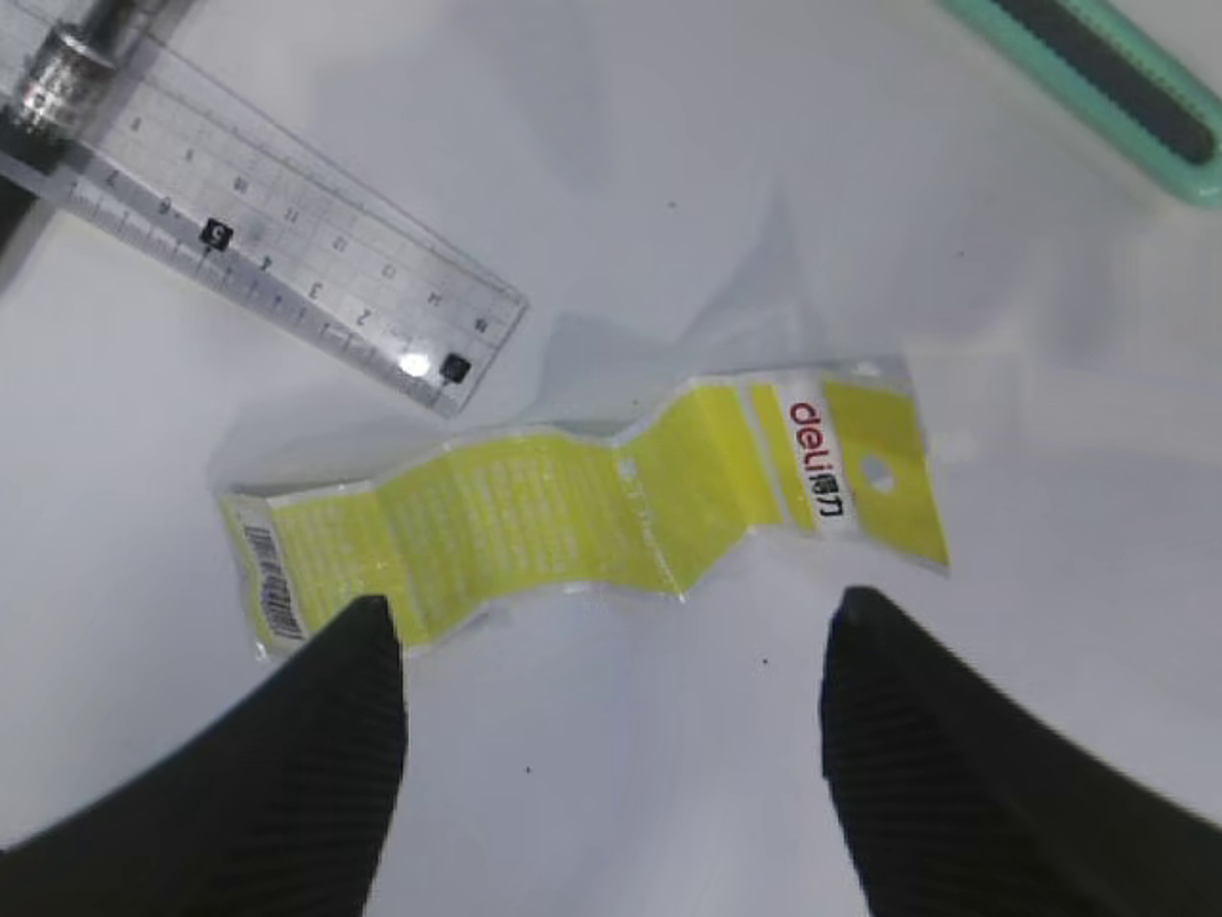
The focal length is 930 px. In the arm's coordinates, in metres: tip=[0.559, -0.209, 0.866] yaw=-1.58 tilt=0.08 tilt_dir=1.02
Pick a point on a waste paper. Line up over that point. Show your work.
Waste paper: at (594, 505)
Going straight down, the gripper lands at: (621, 449)
Error right in the picture: about -0.006 m
Error up in the picture: about -0.015 m
Picture right, in the arm's axes = (cos(yaw), sin(yaw)) = (cos(-1.58), sin(-1.58)) = (-0.009, -1.000)
Picture up, in the arm's axes = (-sin(yaw), cos(yaw)) = (1.000, -0.009)
Move = error right * picture right + error up * picture up = -0.006 * (-0.009, -1.000) + (-0.015) * (1.000, -0.009) = (-0.015, 0.006) m
Goal = tip + move = (0.559, -0.209) + (-0.015, 0.006) = (0.544, -0.203) m
Distance to move = sqrt((-0.015)^2 + 0.006^2) = 0.016 m
Lined up already (within 0.02 m)? 0.016 < 0.02, so yes
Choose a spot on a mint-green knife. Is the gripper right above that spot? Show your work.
Mint-green knife: at (1117, 98)
Going straight down, the gripper lands at: (621, 449)
Error right in the picture: about 0.085 m
Error up in the picture: about 0.061 m
Picture right, in the arm's axes = (cos(yaw), sin(yaw)) = (cos(-1.58), sin(-1.58)) = (-0.009, -1.000)
Picture up, in the arm's axes = (-sin(yaw), cos(yaw)) = (1.000, -0.009)
Move = error right * picture right + error up * picture up = 0.085 * (-0.009, -1.000) + 0.061 * (1.000, -0.009) = (0.060, -0.086) m
Goal = tip + move = (0.559, -0.209) + (0.060, -0.086) = (0.619, -0.295) m
Distance to move = sqrt(0.060^2 + (-0.086)^2) = 0.105 m
Lined up (within 0.02 m)? 0.105 >= 0.02, so no
